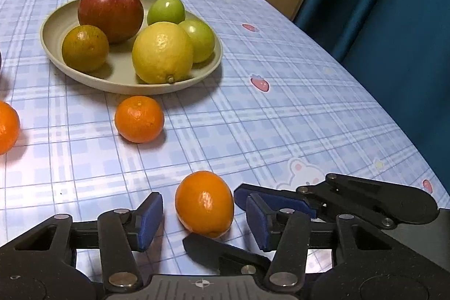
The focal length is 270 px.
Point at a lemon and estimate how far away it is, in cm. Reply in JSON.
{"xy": [162, 54], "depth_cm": 21.0}
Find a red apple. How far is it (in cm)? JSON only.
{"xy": [115, 10], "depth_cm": 23.0}
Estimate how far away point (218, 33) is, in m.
0.370
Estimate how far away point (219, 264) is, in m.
0.137
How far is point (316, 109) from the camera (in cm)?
31.5
